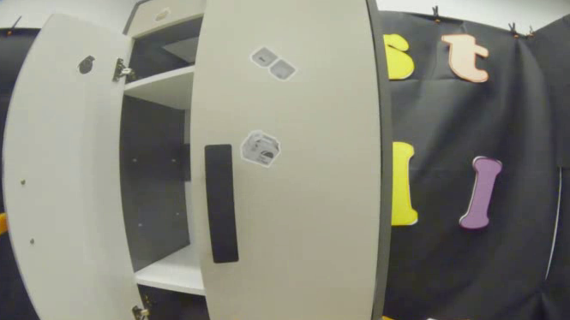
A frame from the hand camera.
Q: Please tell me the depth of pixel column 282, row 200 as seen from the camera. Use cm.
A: About 35.0 centimeters
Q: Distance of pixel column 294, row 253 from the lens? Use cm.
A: About 34.8 centimeters
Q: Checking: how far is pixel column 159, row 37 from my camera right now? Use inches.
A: About 20.7 inches
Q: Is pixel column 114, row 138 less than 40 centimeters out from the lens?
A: No
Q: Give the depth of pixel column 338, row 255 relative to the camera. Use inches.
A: About 14.1 inches
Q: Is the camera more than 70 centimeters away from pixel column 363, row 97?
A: No
